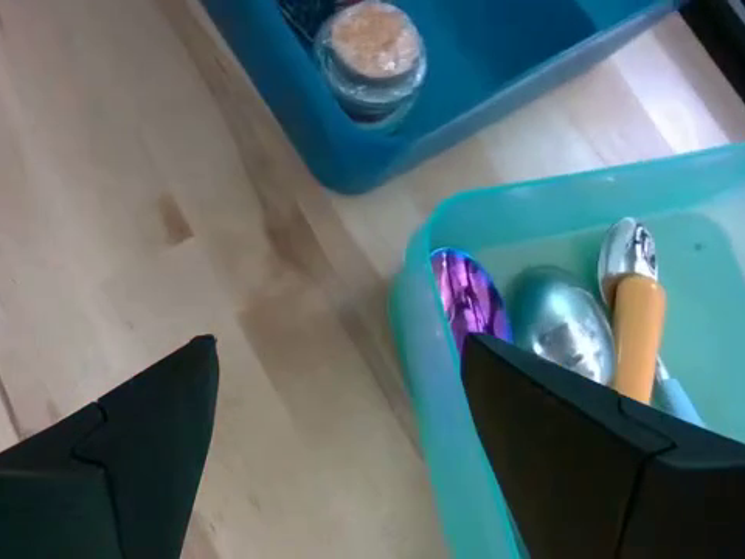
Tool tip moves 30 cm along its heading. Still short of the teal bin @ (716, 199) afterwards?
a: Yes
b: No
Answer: b: No
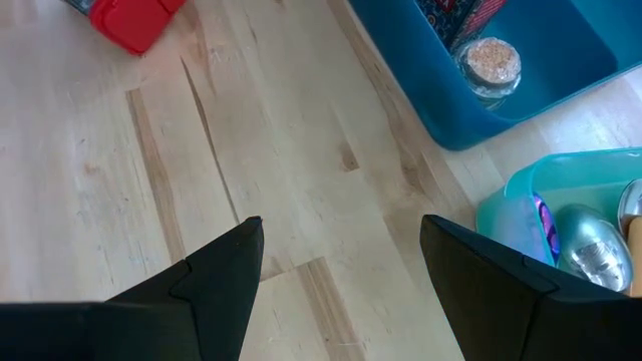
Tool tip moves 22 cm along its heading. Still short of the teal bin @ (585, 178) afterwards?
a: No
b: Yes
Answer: a: No
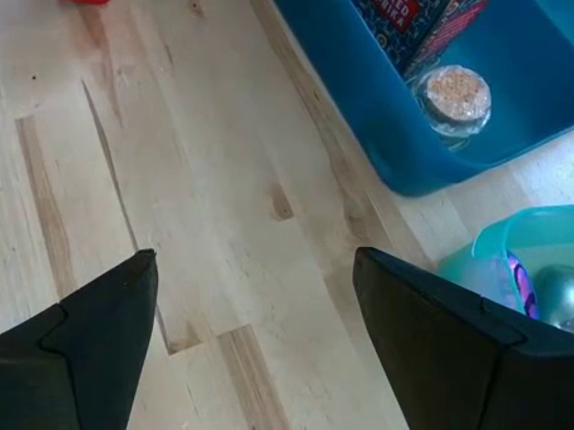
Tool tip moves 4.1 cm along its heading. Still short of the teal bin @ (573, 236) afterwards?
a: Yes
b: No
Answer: a: Yes
